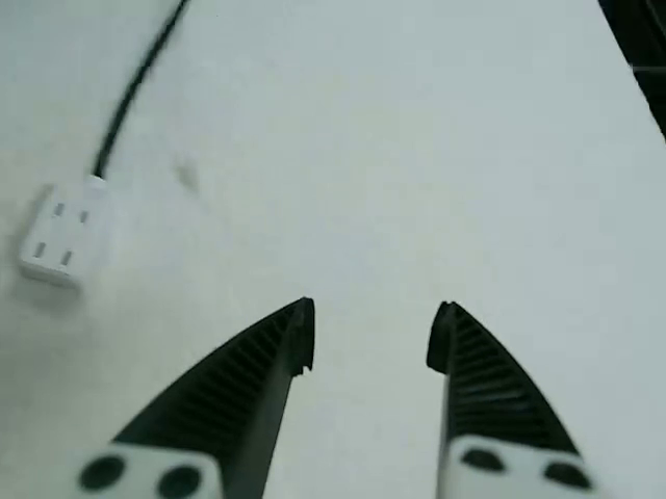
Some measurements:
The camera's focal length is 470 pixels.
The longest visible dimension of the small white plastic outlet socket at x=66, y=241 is 5.9 cm.
